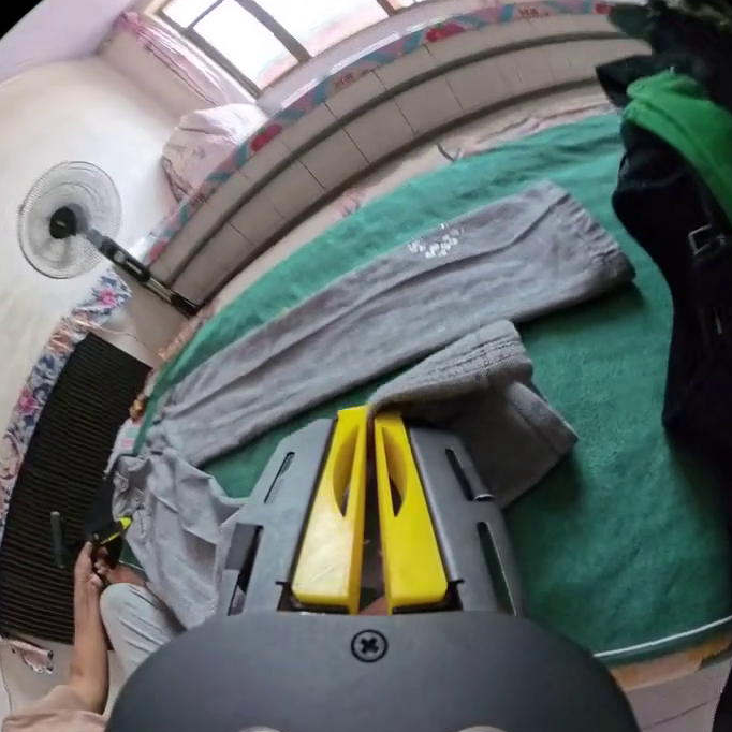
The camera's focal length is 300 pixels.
more remote of point (x=543, y=522) and point (x=128, y=372)	point (x=128, y=372)
point (x=544, y=184) distance from lens	558 millimeters
which nearer point (x=611, y=493) or point (x=374, y=325)	point (x=611, y=493)
point (x=183, y=298) distance from lens	2004 millimeters
lens-to-point (x=154, y=301) distance	2245 millimeters
